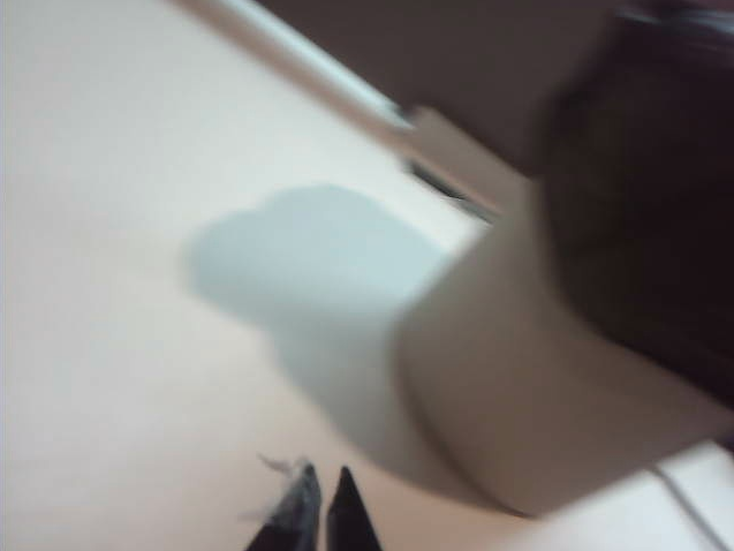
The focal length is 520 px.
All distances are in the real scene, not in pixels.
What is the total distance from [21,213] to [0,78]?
11.4 centimetres

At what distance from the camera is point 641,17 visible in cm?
21.4

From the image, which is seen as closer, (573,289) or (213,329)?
(573,289)

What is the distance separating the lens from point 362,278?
41.7 centimetres

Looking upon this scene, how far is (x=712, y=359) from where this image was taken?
231mm

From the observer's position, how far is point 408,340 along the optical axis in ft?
1.186

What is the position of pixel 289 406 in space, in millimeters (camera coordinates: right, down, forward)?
(-41, 70, 282)

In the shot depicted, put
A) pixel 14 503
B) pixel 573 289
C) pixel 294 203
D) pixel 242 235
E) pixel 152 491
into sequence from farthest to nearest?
pixel 294 203
pixel 242 235
pixel 573 289
pixel 152 491
pixel 14 503

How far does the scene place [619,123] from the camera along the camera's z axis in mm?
231

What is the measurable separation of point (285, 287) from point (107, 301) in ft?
0.381

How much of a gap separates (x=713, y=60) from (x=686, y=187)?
49 millimetres

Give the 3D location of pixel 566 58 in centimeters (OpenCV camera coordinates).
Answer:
(26.1, -28.4, 68.5)

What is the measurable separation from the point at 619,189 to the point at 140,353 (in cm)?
23.4

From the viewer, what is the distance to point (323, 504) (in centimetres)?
25.5

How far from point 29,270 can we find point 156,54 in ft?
0.931

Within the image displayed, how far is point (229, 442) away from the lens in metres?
0.246

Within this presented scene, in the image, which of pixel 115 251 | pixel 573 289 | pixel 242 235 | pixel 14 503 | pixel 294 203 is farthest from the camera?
pixel 294 203

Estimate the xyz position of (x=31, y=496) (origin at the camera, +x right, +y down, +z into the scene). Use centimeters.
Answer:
(-11.7, 7.7, 18.4)

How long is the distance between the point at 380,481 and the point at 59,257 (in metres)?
0.200

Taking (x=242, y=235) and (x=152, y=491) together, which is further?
(x=242, y=235)

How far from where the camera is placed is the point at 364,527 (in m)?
0.079

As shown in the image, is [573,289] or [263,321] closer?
[573,289]

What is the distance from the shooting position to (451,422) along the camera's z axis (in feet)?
1.058
